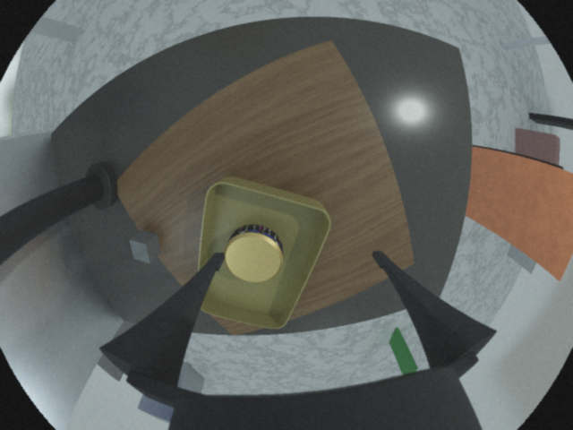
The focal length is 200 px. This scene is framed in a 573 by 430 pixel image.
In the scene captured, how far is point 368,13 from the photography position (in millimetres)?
698

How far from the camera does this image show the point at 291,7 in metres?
0.705

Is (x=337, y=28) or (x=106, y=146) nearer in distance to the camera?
(x=337, y=28)

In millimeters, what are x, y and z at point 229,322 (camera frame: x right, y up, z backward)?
(-123, -231, -368)

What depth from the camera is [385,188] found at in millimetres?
269

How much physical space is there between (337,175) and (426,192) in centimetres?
16.9

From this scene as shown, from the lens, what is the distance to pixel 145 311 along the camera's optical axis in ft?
1.224

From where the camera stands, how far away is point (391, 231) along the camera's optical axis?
29.5 cm

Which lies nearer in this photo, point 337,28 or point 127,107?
point 337,28

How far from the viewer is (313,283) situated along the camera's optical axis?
328 mm

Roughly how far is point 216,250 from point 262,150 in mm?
171

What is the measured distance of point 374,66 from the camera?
0.671 ft

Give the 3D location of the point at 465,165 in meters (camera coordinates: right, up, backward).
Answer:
(0.339, 0.094, -0.254)

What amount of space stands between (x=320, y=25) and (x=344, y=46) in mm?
47

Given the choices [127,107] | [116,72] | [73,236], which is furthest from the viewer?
[116,72]

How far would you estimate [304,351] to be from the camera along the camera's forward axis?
5.778 ft

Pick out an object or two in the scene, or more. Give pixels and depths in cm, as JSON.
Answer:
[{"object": "tray", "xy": [293, 234], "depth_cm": 28.9}, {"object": "cube", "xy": [145, 246], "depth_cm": 25.5}, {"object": "can", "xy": [254, 253], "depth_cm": 26.0}]

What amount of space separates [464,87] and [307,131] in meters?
0.331
